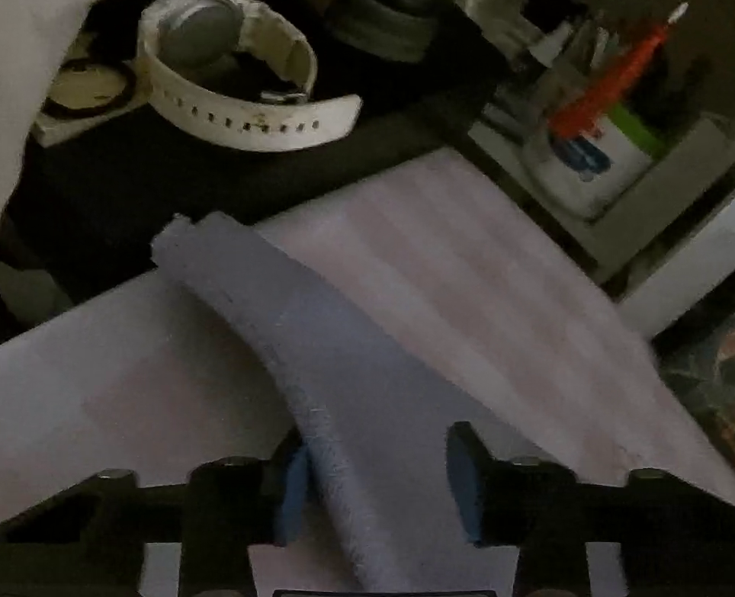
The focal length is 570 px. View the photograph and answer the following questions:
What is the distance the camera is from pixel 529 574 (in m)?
0.065

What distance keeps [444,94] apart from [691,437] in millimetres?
280

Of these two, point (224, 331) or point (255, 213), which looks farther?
point (255, 213)

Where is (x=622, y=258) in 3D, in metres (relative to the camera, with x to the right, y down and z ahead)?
(0.208, -0.033, 0.434)

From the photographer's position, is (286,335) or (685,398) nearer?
(286,335)

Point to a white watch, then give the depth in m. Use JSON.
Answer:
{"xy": [233, 79], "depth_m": 0.221}

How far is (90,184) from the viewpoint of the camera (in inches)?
6.87

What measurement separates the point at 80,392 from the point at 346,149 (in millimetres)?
162

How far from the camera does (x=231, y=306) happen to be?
16.7 cm

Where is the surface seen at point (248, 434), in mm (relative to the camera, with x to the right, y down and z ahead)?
(-35, 40, 161)

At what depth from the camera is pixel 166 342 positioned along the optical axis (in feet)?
0.542

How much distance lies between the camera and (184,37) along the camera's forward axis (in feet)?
0.675

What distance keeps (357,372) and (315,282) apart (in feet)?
0.115

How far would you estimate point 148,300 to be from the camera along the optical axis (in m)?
0.171

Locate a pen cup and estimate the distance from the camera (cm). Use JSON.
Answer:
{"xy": [592, 155], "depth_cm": 41.7}

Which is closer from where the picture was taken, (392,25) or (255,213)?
(255,213)

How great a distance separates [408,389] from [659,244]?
0.333 metres

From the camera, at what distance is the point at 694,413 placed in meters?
0.356

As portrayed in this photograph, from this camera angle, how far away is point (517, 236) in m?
0.364
